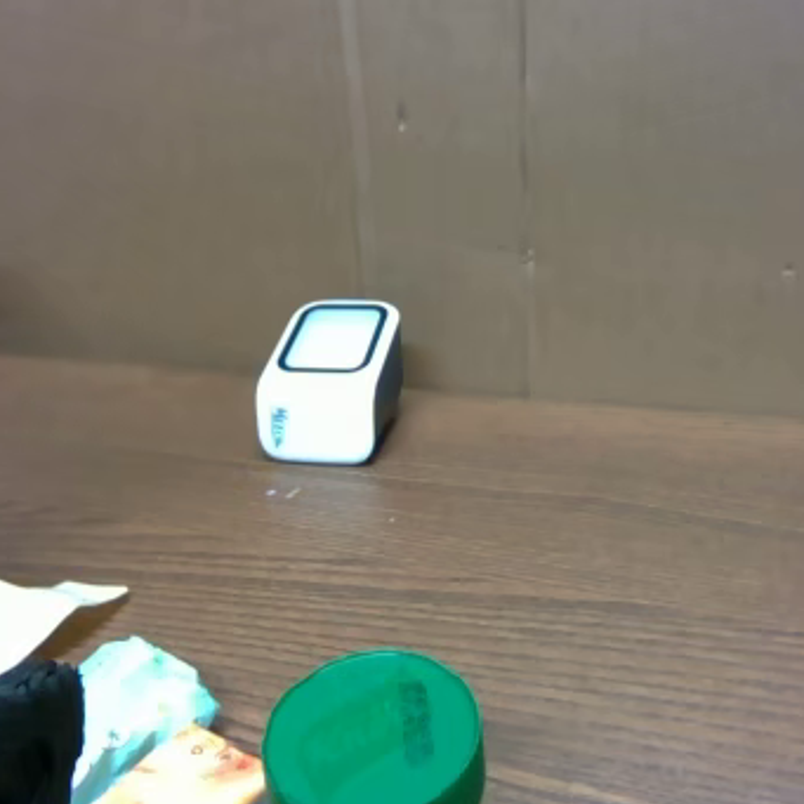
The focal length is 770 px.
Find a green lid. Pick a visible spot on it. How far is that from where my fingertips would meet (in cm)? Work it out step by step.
Where the fingertips would meet: pixel (451, 701), depth ~ 9.5 cm
Green lid: pixel (373, 753), depth ~ 22.1 cm
Ahead = object depth - fingertip depth = 22.1 - 9.5 = 12.6 cm
Right of the fingertips ~ -2.3 cm
Down from the fingertips ~ 6.1 cm
Total distance = sqrt(ahead**2 + right**2 + down**2) = sqrt(12.6**2 + (-2.3)**2 + 6.1**2) = 14.2 cm
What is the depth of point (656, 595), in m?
0.407
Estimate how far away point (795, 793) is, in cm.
29.3
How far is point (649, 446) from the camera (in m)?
0.563
